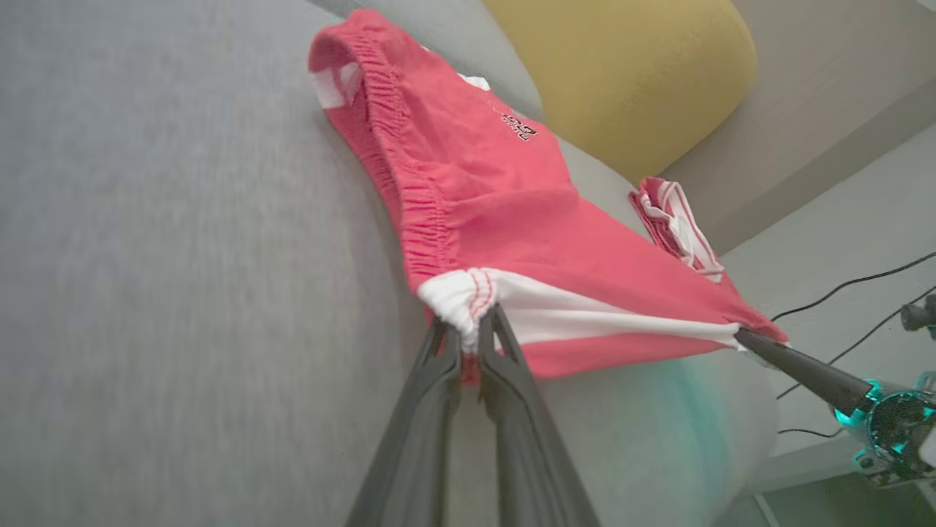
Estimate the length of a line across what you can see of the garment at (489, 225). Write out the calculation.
Real size ~ 24.1 cm
Edge pixels: (310, 70), (646, 361)
Apparent size = sqrt((646 - 310)**2 + (361 - 70)**2) = 444 px
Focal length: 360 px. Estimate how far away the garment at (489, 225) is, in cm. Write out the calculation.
Distance = focal length * real size / apparent size = 360 * 24.1 / 444 = 19.5 cm
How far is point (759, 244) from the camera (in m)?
0.924
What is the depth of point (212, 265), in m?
0.122
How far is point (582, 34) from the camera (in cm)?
75.2
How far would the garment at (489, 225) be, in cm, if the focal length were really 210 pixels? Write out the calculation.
Distance = focal length * real size / apparent size = 210 * 24.1 / 444 = 11.4 cm
